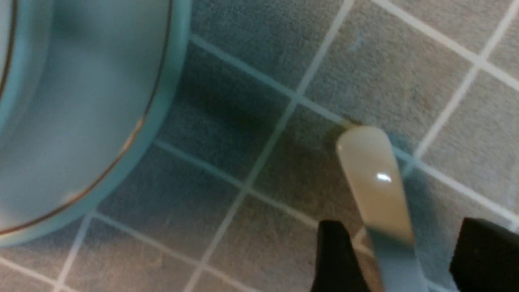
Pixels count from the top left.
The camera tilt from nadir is 16 deg.
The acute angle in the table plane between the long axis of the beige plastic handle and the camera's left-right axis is 68 deg.
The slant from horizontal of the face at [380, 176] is 3 deg.
